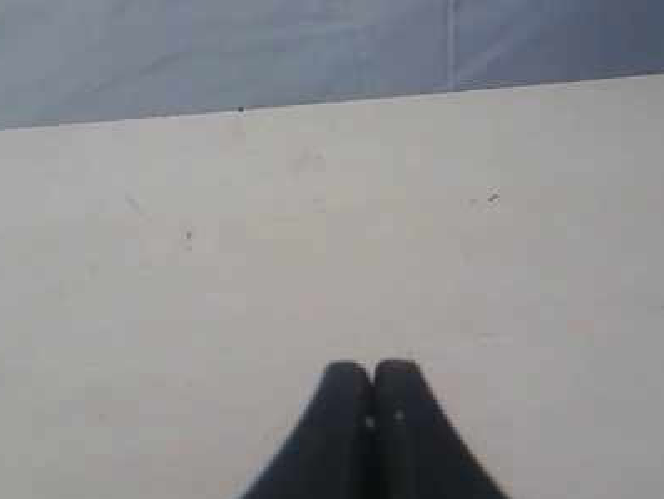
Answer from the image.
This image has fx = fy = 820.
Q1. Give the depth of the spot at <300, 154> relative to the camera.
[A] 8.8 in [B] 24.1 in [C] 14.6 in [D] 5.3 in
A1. B

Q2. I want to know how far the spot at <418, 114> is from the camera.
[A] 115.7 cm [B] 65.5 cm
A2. B

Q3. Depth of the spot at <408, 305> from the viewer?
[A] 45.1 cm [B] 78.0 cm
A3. A

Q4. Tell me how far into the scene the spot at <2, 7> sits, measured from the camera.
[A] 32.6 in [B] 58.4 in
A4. A

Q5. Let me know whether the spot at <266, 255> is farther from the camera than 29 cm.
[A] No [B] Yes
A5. B

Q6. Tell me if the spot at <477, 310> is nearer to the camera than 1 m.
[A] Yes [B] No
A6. A

